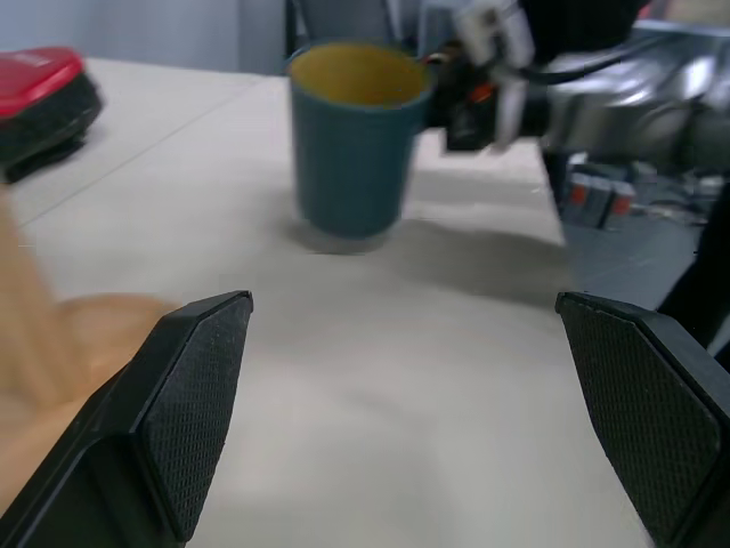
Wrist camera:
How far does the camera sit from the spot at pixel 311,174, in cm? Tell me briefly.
In camera coordinates, the spot at pixel 311,174 has a depth of 28.8 centimeters.

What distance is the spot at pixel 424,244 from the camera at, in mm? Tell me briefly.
The z-distance from the camera to the spot at pixel 424,244 is 330 millimeters.

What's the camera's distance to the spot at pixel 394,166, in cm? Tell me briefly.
Relative to the camera, the spot at pixel 394,166 sits at a depth of 28.3 centimeters.

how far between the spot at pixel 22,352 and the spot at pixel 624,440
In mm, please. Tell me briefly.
The spot at pixel 22,352 and the spot at pixel 624,440 are 202 millimeters apart.

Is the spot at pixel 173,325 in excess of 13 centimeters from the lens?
no

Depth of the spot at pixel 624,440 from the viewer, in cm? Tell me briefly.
The spot at pixel 624,440 appears at a camera distance of 7.5 centimeters.

